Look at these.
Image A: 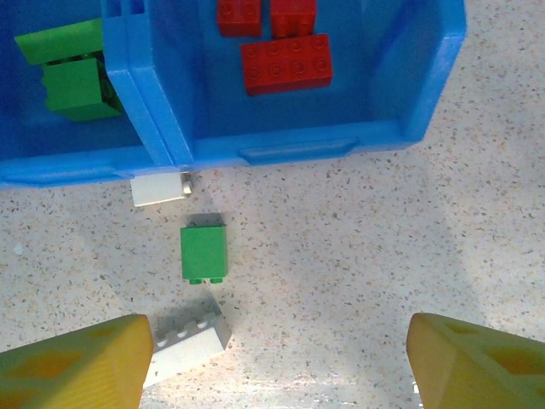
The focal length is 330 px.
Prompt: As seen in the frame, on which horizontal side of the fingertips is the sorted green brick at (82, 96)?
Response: left

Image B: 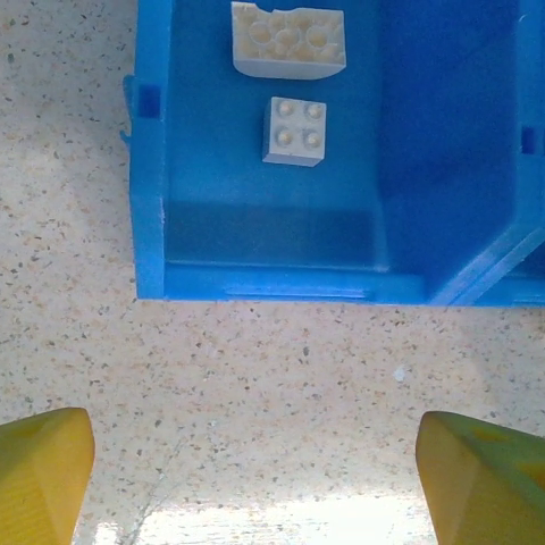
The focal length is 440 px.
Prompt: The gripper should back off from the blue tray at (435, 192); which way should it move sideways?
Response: left

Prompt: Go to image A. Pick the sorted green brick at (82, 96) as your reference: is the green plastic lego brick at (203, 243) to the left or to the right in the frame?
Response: right

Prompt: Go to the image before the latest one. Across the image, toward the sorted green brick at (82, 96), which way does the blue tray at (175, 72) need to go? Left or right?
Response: left

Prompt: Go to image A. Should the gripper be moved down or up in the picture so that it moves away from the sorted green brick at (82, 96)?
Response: down

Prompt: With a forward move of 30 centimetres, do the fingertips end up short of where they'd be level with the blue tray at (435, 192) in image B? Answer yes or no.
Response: No

